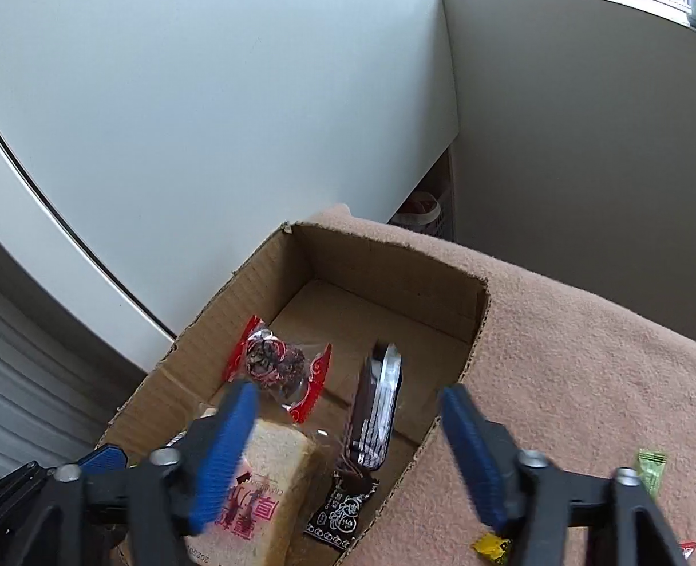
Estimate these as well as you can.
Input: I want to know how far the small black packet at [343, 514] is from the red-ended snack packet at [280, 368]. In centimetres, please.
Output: Roughly 10.1 cm.
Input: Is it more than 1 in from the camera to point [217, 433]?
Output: Yes.
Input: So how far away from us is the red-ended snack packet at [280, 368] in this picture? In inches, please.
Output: Around 8.7 in.
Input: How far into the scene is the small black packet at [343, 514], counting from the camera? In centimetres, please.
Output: Roughly 17.1 cm from the viewpoint.
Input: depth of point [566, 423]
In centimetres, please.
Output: 17.9 cm, roughly.
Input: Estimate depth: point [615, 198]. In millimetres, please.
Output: I'd say 508 mm.
